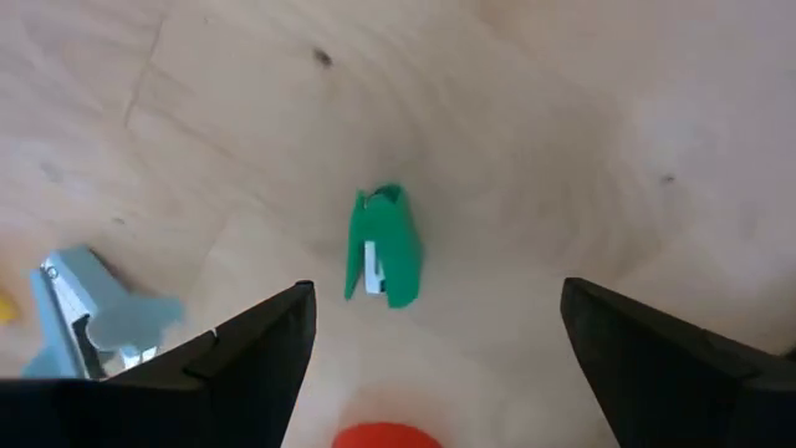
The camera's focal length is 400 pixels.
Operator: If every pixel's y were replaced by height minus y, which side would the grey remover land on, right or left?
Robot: left
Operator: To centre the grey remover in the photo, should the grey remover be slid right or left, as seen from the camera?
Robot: right
